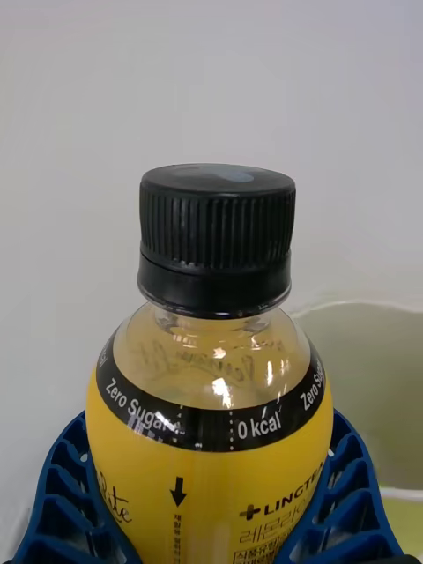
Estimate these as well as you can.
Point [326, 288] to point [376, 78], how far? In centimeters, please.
21.1 centimeters.
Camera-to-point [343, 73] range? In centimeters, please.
32.0 centimeters.
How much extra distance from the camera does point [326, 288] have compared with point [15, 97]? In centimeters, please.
7.9 centimeters.
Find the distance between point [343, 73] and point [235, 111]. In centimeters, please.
10.8 centimeters.
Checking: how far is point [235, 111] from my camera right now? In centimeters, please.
31.4 centimeters.
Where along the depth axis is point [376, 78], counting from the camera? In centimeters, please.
32.8 centimeters.
